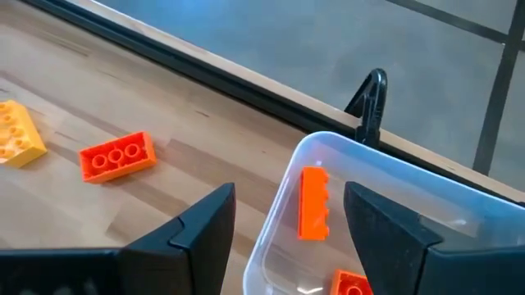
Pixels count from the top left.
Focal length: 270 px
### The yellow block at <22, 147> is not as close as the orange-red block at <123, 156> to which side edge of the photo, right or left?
right

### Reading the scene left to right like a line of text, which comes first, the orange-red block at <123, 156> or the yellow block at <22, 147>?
the yellow block

